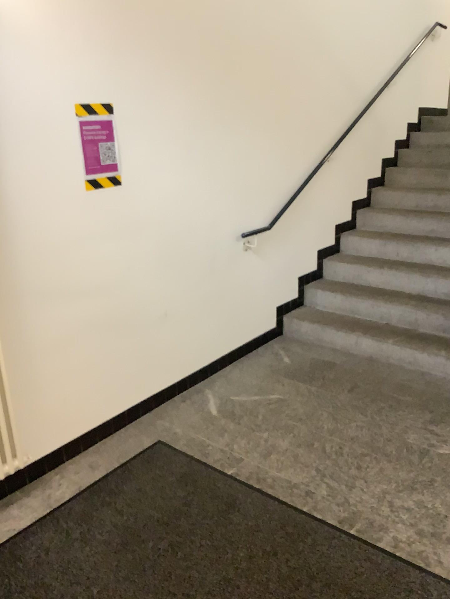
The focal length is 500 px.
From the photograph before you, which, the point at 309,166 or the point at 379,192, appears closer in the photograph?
the point at 309,166

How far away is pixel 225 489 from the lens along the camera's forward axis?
2.21m

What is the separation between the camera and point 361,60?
421cm

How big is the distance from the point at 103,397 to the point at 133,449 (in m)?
0.31

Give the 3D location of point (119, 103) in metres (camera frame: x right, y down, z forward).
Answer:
(-0.49, -0.89, 2.35)

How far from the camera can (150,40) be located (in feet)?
7.97

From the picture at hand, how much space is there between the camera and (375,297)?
377 cm

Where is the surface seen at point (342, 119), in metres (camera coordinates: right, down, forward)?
(0.97, -1.43, 4.13)

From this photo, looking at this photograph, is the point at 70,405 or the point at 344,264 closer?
the point at 70,405

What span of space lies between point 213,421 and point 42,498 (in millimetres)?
944

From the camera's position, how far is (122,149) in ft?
7.94

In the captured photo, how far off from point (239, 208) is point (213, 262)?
41cm

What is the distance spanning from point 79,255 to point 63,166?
0.40 meters

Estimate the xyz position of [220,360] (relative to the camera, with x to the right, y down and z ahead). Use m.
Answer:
(-0.02, 0.45, 3.35)

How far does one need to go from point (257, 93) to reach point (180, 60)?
707mm

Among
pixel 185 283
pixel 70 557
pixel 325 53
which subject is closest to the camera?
pixel 70 557

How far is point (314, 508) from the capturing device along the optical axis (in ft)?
6.87

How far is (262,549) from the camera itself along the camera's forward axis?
6.20 ft

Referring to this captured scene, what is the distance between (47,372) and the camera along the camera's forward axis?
7.52 feet

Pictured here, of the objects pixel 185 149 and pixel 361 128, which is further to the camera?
pixel 361 128

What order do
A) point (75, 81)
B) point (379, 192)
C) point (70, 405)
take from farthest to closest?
point (379, 192) → point (70, 405) → point (75, 81)

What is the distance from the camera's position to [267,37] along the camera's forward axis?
124 inches

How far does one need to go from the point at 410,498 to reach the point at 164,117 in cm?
214
